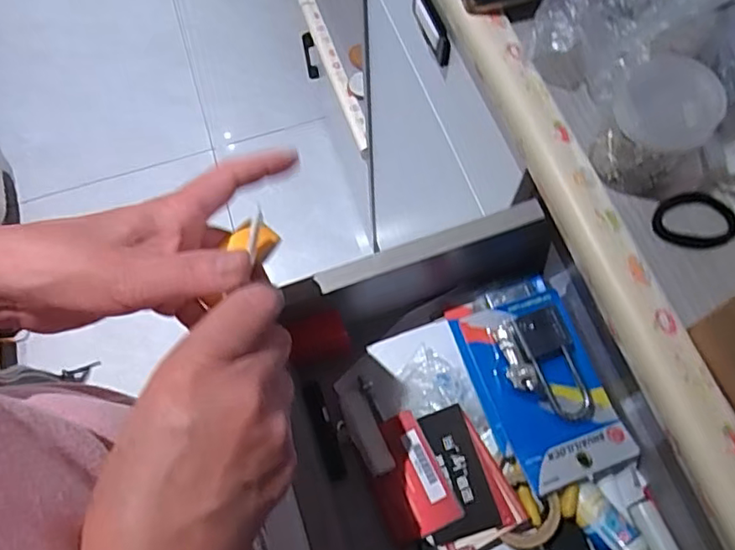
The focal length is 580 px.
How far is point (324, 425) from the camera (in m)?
0.463
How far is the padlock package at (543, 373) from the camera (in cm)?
43.5
